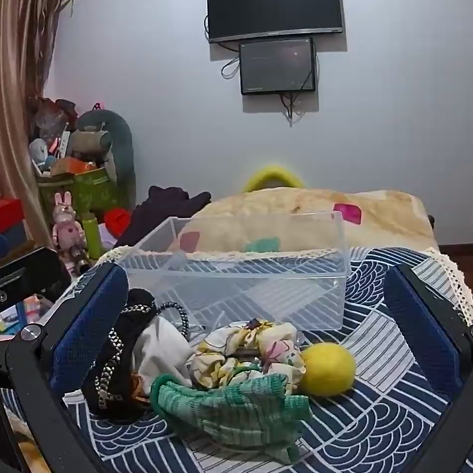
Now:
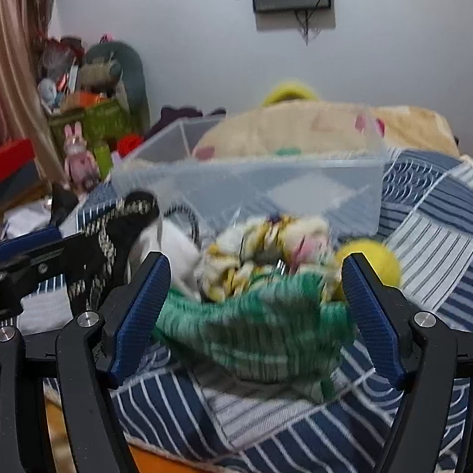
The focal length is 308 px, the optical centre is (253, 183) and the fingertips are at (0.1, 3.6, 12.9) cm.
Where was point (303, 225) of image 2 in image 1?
[276, 330]
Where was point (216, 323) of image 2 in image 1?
[208, 406]
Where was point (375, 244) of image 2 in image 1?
[335, 344]
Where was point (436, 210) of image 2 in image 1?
[394, 308]
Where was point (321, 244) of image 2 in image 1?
[289, 347]
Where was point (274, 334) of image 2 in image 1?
[250, 414]
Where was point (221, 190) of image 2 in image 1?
[206, 286]
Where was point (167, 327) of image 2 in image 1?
[168, 406]
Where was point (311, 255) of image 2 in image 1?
[280, 356]
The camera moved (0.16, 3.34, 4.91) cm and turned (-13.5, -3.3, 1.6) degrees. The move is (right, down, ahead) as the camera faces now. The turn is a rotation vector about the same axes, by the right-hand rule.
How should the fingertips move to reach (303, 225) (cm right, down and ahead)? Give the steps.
Match in image 1: (276, 330)
Lens distortion: too large to triangulate
Depth by eye ≈ 19.0 cm
Right of the camera = (x − centre x) × depth ÷ focal length = (303 − 253) × 19.0 ÷ 308 = 3.1 cm
Down from the camera = (y − centre y) × depth ÷ focal length = (225 − 183) × 19.0 ÷ 308 = 2.6 cm
From the fingertips = (right, down, depth) − fingertips = (3.1, 2.6, 19.0) − (0.1, 3.6, 12.9) = (3.0, -1.0, 6.1) cm
Between the fingers? no
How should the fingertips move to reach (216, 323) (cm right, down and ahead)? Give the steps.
Match in image 1: (208, 406)
Lens distortion: too large to triangulate
Depth by eye ≈ 13.1 cm
Right of the camera ≈ -1.7 cm
Down from the camera ≈ 6.5 cm
From the fingertips = (right, down, depth) − fingertips = (-1.7, 6.5, 13.1) − (0.1, 3.6, 12.9) = (-1.8, 2.9, 0.2) cm
Between the fingers? no
